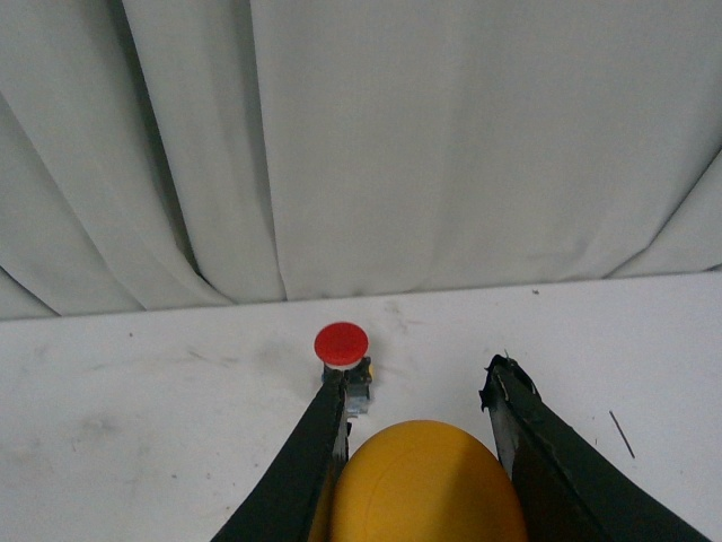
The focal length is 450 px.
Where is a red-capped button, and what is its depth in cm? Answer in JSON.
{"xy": [342, 341], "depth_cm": 31.6}
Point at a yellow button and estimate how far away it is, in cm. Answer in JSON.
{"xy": [422, 482], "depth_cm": 7.7}
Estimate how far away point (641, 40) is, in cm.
27.2
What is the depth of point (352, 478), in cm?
7.8
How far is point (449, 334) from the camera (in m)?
0.411
